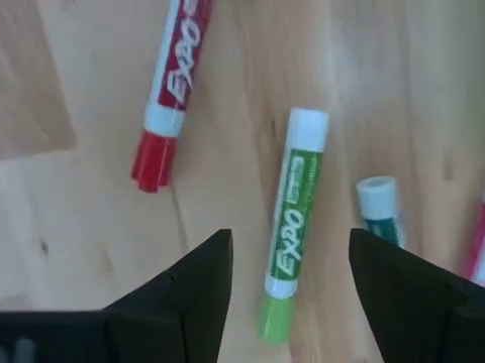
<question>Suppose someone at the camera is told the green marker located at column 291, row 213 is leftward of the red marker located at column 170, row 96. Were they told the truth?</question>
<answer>no</answer>
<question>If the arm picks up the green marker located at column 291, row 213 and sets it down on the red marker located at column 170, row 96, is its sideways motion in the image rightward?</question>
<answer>no</answer>
